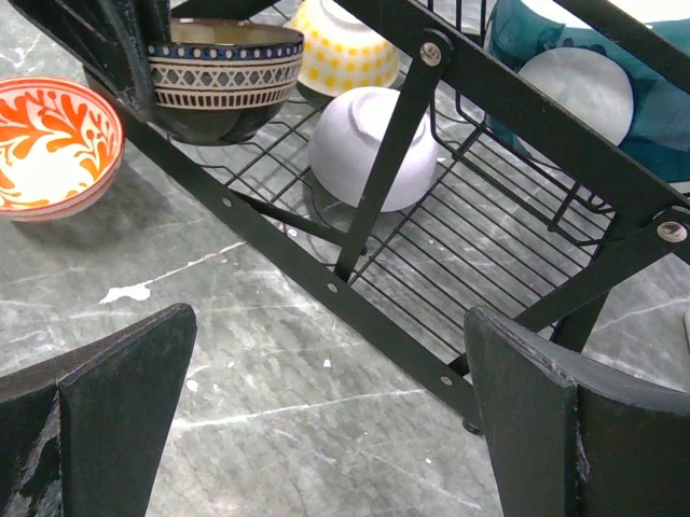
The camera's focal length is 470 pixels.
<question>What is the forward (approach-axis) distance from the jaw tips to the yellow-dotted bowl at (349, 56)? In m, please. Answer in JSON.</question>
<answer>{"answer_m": 0.319}</answer>
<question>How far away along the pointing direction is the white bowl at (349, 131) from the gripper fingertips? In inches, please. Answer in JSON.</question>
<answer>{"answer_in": 8.6}</answer>
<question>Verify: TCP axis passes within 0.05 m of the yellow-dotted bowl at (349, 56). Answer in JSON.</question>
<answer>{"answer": false}</answer>
